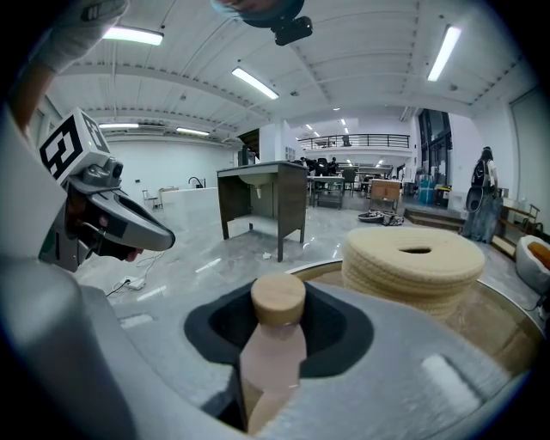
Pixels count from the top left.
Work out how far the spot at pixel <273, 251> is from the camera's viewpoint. approximately 121.7 centimetres
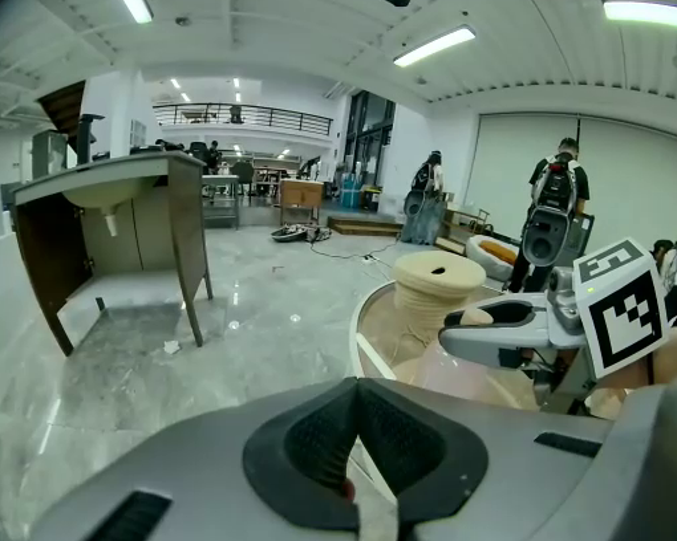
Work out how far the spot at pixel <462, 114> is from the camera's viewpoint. approximately 286.8 centimetres
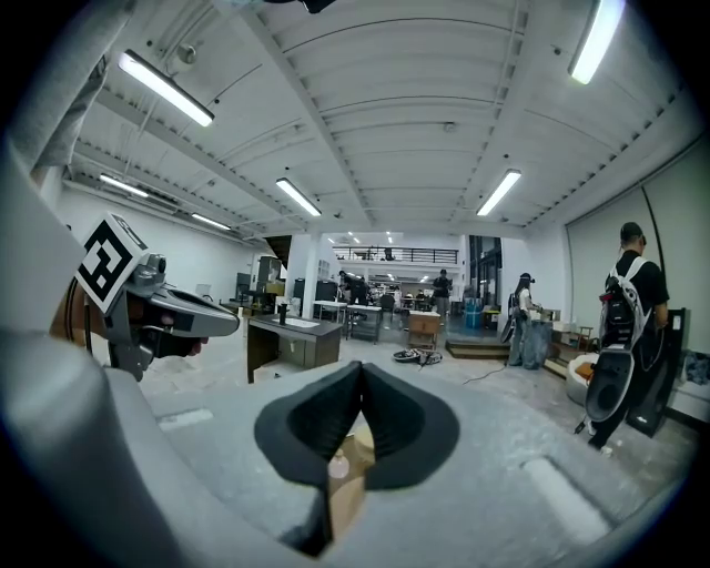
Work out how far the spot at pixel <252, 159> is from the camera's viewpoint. approximately 200.1 centimetres
